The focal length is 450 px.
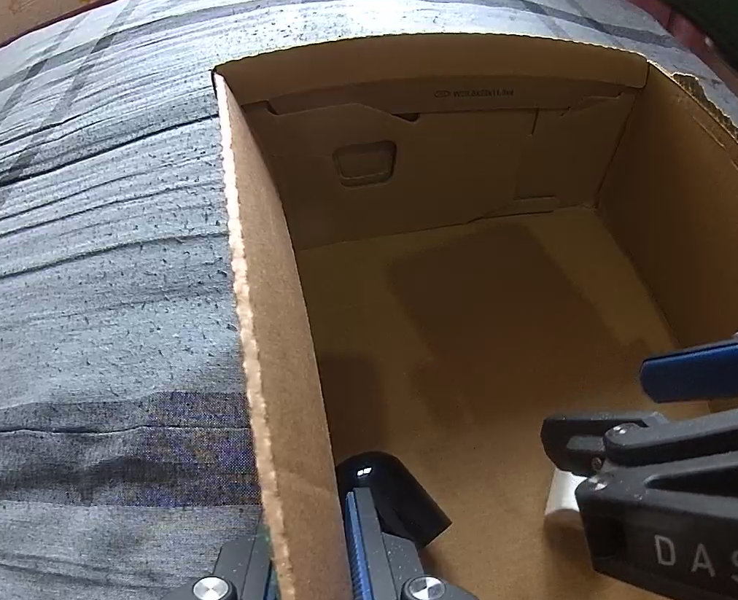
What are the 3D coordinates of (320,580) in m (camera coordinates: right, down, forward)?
(-0.008, 0.050, 0.070)

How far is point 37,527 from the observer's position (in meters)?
0.146

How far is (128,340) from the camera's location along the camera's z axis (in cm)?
20.9

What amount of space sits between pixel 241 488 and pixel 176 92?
369 millimetres

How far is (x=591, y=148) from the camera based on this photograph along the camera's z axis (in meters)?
0.228

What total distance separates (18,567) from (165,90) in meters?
0.417

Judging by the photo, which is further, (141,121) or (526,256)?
(141,121)

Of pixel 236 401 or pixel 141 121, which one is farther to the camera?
pixel 141 121

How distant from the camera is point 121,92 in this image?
1.284ft

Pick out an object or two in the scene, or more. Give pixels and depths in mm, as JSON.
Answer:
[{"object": "black cylinder", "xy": [395, 489], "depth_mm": 143}, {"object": "open cardboard box", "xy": [264, 321], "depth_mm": 93}]

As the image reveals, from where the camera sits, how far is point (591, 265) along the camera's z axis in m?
0.239

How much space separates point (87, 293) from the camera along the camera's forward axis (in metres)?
0.230

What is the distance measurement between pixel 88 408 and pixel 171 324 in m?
0.061

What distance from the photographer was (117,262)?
0.797 ft

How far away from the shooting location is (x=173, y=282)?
231mm

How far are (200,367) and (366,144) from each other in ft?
0.425

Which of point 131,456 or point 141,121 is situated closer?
point 131,456

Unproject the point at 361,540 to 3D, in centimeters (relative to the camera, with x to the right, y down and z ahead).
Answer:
(-0.1, 5.2, 8.9)
